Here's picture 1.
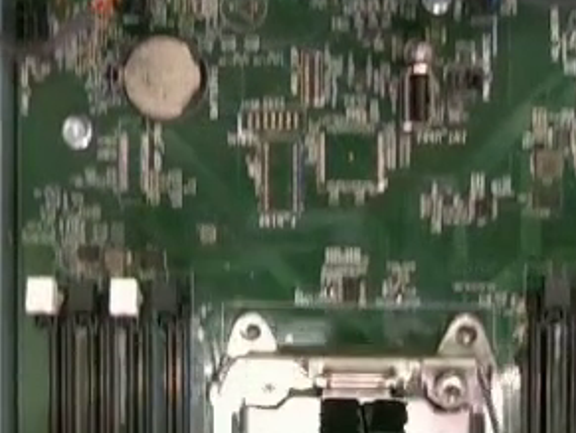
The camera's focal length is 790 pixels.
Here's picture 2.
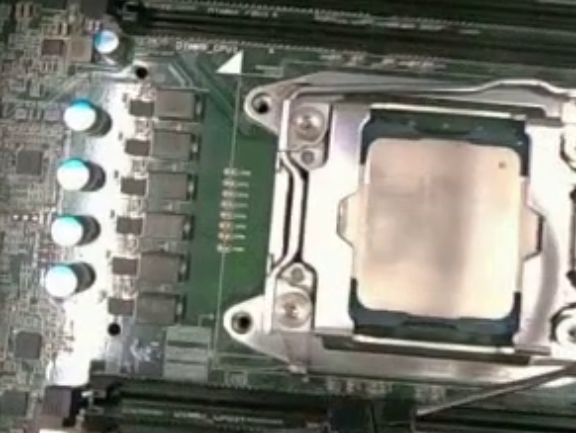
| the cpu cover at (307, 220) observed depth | 0.198 meters. |
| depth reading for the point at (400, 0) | 0.200 meters. |
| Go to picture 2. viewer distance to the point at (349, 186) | 0.196 meters. |
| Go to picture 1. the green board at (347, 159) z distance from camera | 0.204 meters. |
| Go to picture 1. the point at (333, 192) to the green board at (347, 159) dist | 0.009 meters. |
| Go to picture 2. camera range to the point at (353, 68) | 0.201 meters. |
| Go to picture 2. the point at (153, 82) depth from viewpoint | 0.204 meters. |
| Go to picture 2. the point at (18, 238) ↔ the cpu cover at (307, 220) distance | 0.074 meters. |
